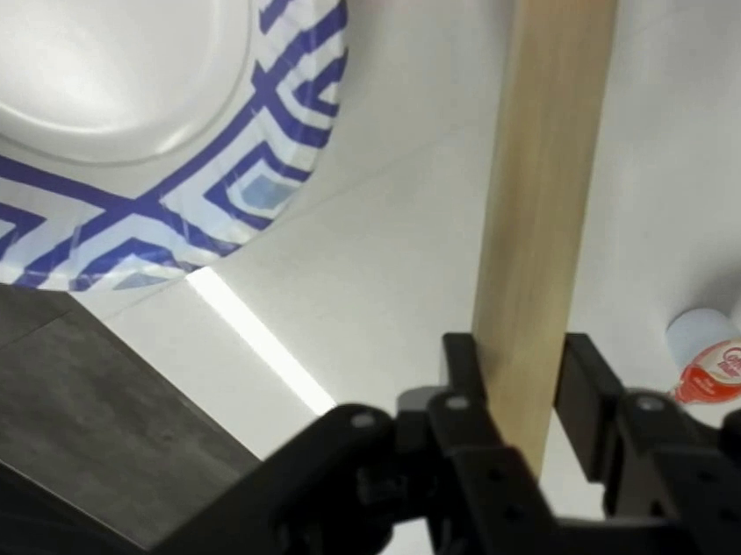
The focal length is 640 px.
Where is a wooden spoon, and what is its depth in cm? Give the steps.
Pixel: (545, 174)
Endpoints: (485, 224), (580, 239)
Span in pixels = √((580 − 485)² + (239 − 224)²) = 96 px
Real span ≈ 2.3 cm
Depth = focal length × real span ÷ span in pixels = 640 × 2.3 ÷ 96 = 15.3 cm
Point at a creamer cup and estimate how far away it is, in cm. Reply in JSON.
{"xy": [719, 367], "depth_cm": 25.0}
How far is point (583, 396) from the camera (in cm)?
15.2
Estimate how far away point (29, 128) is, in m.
0.190
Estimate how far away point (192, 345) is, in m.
0.253
